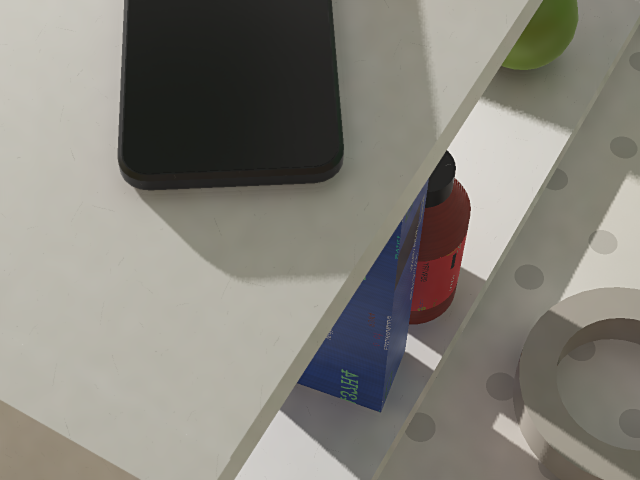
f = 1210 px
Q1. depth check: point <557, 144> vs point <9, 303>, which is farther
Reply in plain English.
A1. Point <557, 144>, I'd say.

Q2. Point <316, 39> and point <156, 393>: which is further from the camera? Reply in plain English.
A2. Point <316, 39> is the more distant one.

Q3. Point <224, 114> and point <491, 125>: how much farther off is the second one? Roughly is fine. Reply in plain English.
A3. By about 32 cm.

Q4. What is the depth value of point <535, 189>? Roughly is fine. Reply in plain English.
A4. About 70 cm.

